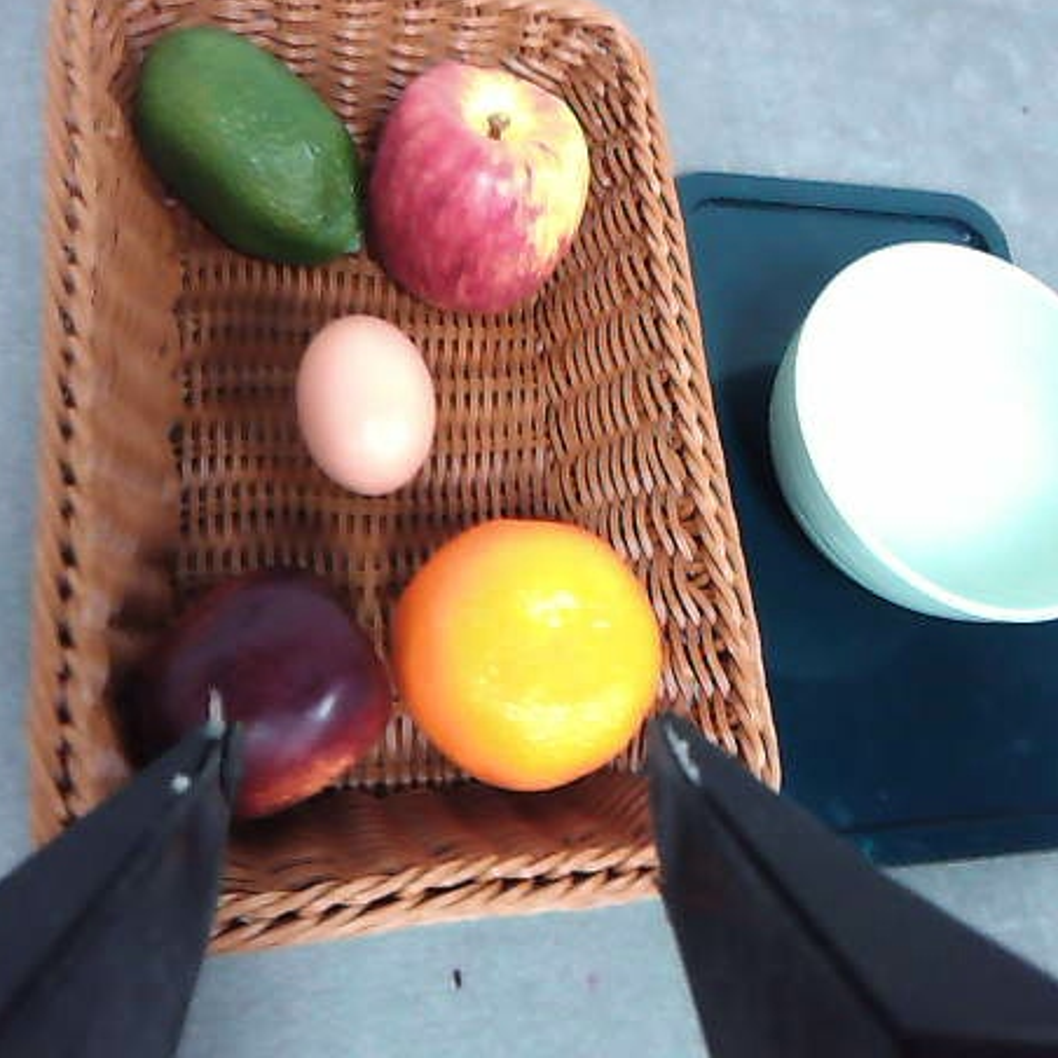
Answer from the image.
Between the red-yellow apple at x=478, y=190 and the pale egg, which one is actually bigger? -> the red-yellow apple
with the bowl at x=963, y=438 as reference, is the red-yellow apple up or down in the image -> up
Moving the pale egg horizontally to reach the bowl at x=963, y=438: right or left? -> right
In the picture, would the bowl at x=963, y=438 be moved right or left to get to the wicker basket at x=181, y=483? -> left
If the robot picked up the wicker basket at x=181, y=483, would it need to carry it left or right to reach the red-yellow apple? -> right
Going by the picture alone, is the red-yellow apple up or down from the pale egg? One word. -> up
